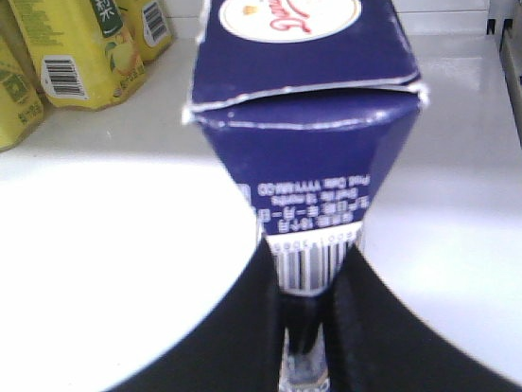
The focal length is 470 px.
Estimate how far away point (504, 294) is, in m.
0.177
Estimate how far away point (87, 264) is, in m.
0.212
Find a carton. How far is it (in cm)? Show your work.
Pixel: (80, 45)
Edges: (24, 36), (113, 0)
Size in the image = √((113 - 24)² + (36 - 0)²) = 96 px
True size ≈ 6.0 cm
Depth = focal length × true size / size in the image = 470 × 6.0 / 96 = 29.4 cm
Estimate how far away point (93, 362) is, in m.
0.173
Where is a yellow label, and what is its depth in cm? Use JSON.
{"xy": [22, 112], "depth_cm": 30.3}
